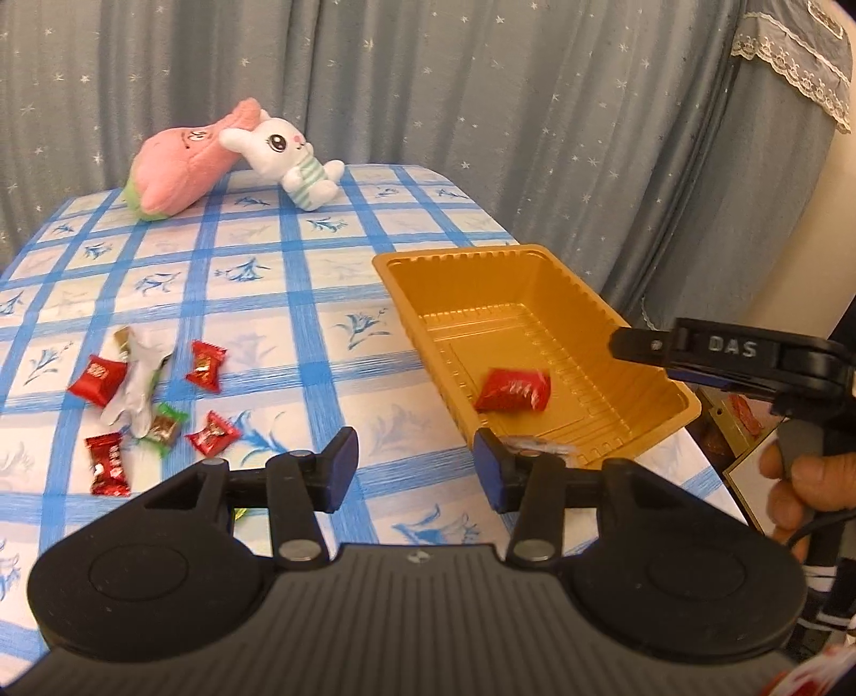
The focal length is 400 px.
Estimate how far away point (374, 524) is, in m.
0.244
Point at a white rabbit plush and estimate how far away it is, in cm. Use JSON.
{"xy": [277, 151], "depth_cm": 47.1}
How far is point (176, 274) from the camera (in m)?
0.401
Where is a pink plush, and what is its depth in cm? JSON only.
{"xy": [176, 165], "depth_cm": 43.8}
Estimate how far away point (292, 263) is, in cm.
44.7
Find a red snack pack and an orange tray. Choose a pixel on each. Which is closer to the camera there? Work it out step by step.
Red snack pack: at (509, 390), depth ≈ 31.9 cm
Orange tray: at (474, 310), depth ≈ 43.6 cm
Comparison: 31.9 < 43.6
Closer: red snack pack
